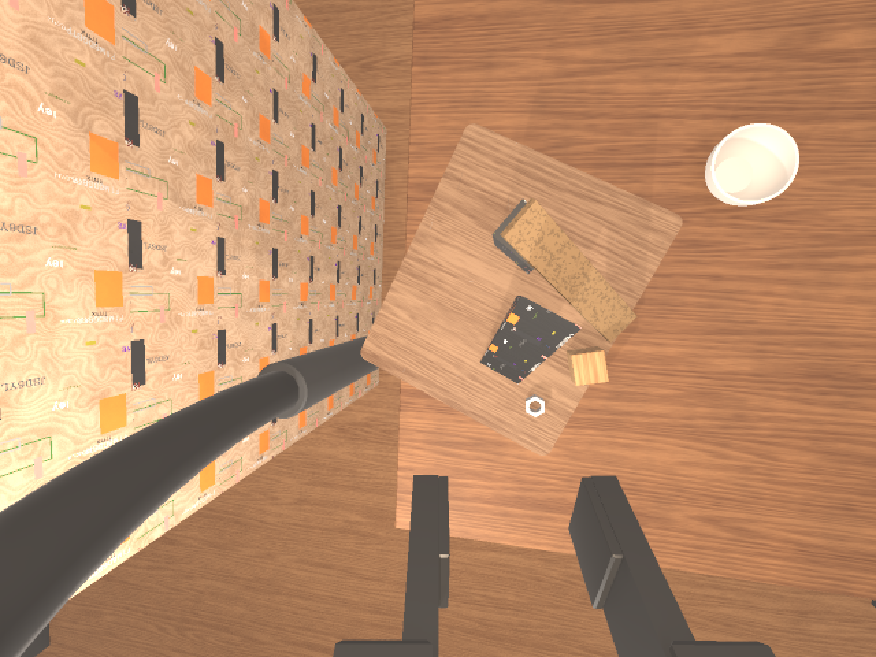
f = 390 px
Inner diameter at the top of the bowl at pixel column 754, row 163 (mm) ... 83 mm
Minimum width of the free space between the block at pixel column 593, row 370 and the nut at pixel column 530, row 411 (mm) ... 47 mm
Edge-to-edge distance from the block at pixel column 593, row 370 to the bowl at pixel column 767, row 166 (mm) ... 224 mm
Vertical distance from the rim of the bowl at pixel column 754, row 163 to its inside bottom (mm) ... 42 mm
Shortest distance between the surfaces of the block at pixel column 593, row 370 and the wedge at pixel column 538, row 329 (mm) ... 34 mm
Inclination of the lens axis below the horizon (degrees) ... 79 deg
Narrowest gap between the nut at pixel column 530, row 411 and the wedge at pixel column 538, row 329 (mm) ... 24 mm
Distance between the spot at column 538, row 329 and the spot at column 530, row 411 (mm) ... 186 mm
